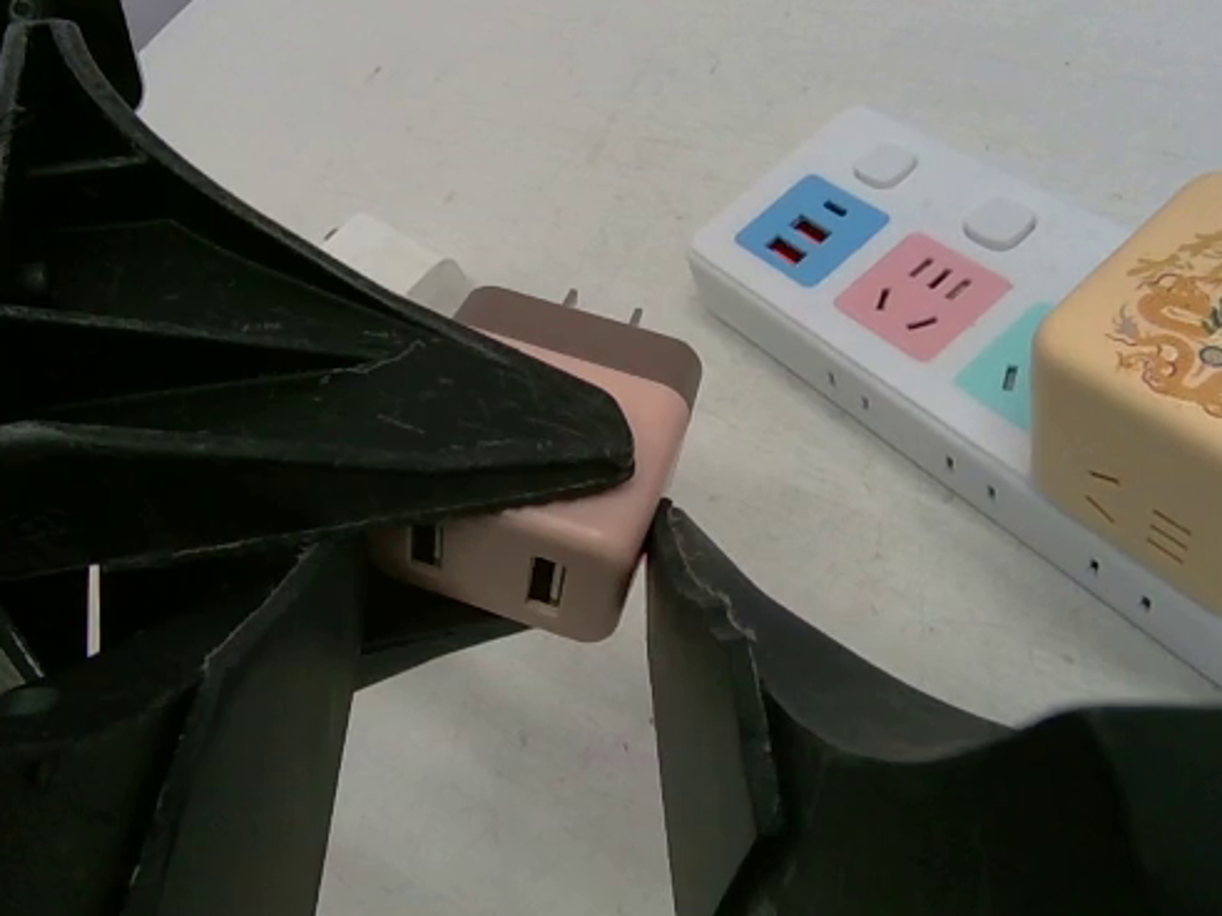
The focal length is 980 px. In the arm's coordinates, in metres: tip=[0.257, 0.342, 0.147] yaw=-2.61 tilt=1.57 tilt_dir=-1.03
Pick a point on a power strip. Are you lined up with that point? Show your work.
Power strip: pixel (887, 265)
Where the gripper would land if it went straight down: (507, 530)
Error right in the image: about 0.073 m
Error up in the image: about 0.126 m
Image right, in the arm's axes = (cos(yaw), sin(yaw)) = (cos(-2.61), sin(-2.61)) = (-0.862, -0.507)
Image up, in the arm's axes = (-sin(yaw), cos(yaw)) = (0.507, -0.862)
Move = error right * image right + error up * image up = 0.073 * (-0.862, -0.507) + 0.126 * (0.507, -0.862) = (0.001, -0.146) m
Goal = tip + move = (0.257, 0.342) + (0.001, -0.146) = (0.258, 0.196) m
Distance to move = sqrt(0.001^2 + (-0.146)^2) = 0.146 m
Lined up (within 0.02 m)? 0.146 >= 0.02, so no
